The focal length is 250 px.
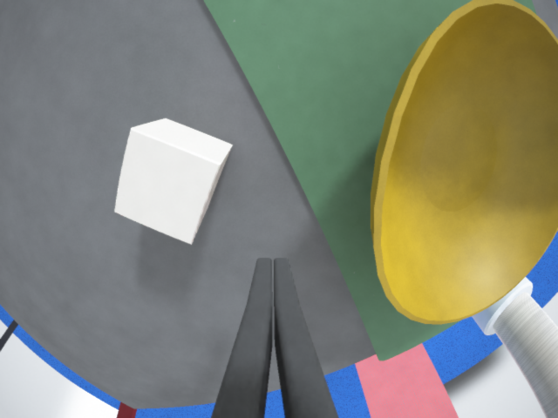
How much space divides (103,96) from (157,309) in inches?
6.13

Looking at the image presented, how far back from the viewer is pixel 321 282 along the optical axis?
0.164 m

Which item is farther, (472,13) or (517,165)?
(517,165)

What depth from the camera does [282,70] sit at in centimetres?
10.5

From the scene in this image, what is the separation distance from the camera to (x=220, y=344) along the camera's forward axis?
7.47 inches

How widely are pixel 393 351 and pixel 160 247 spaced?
0.247 m

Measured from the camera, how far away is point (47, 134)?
0.343 feet

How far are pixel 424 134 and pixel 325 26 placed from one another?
77mm

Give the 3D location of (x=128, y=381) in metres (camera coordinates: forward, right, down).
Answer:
(0.233, -0.202, 0.233)

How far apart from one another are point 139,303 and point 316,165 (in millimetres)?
167

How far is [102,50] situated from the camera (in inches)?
3.56

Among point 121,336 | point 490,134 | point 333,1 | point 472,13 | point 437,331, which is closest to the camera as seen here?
point 472,13

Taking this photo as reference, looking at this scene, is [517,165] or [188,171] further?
[517,165]

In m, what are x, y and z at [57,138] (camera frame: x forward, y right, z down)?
(0.107, -0.138, -0.044)

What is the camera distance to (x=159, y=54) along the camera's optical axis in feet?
0.318

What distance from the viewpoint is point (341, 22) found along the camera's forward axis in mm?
95

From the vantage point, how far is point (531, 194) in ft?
0.381

